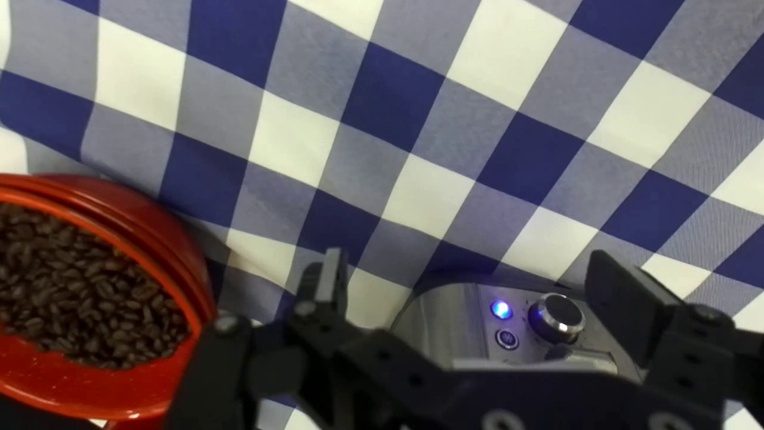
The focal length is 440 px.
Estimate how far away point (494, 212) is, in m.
0.243
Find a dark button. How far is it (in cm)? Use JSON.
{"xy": [506, 340], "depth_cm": 21.3}
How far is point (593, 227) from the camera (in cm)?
24.6
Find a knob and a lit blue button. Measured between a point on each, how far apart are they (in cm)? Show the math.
Knob: at (557, 316), depth ≈ 21.5 cm
Lit blue button: at (501, 309), depth ≈ 22.8 cm
Gap across the image ≈ 2.5 cm
Depth gap = 22.8 - 21.5 = 1.3 cm
Straight-line distance = √(gap across the image² + depth gap²) = √(2.5² + 1.3²) = 2.8 cm
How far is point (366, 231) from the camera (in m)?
0.254
